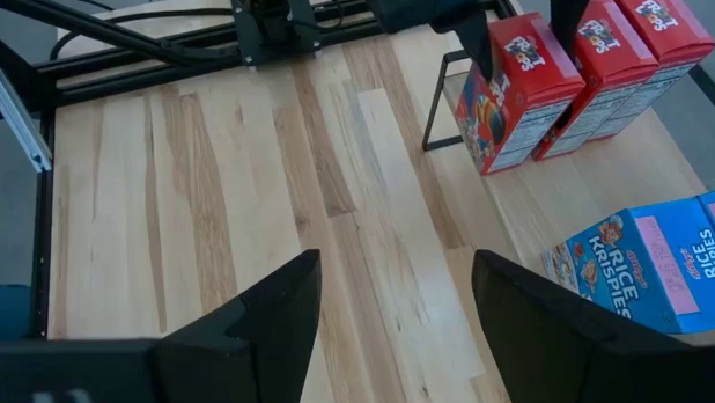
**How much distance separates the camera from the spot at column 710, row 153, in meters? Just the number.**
1.436

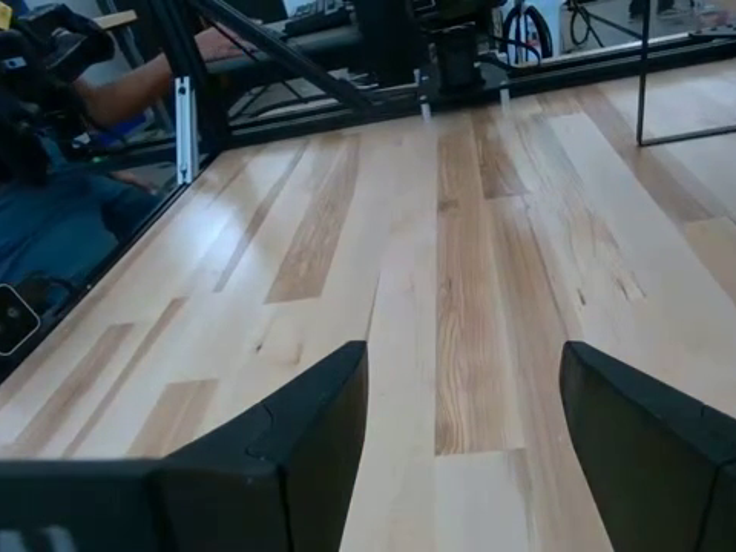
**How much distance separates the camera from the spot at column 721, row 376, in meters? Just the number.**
0.230

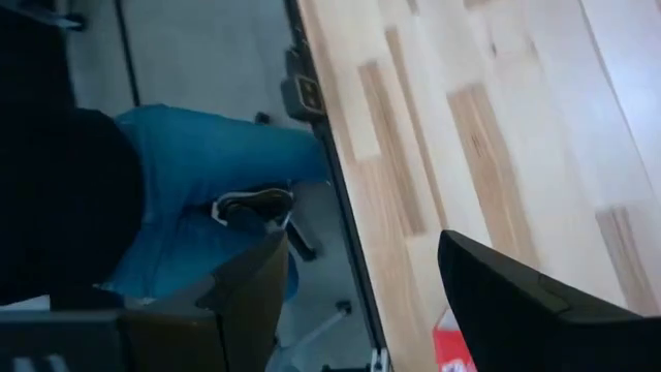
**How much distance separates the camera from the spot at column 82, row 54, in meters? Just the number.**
2.449

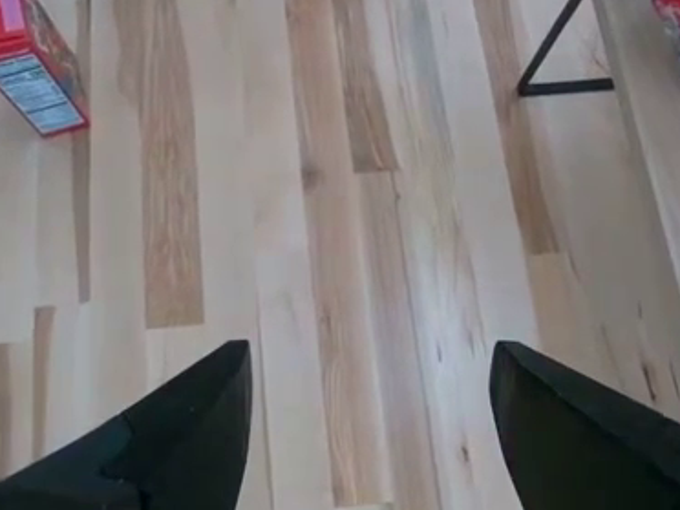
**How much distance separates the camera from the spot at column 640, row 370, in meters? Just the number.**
0.472

